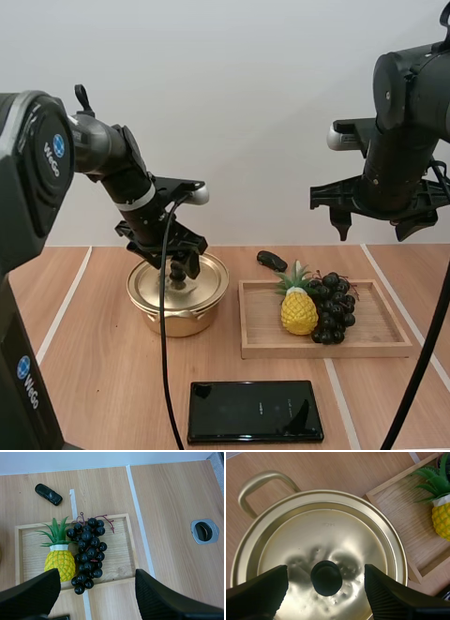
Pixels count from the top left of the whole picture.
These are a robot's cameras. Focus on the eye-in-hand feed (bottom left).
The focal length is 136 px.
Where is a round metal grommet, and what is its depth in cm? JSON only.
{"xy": [205, 530], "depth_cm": 37.4}
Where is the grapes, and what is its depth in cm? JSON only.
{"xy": [87, 553], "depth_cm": 26.8}
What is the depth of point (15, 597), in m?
0.066
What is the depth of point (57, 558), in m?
0.256
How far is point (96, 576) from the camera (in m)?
0.269
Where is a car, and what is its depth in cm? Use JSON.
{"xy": [48, 494], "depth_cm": 32.7}
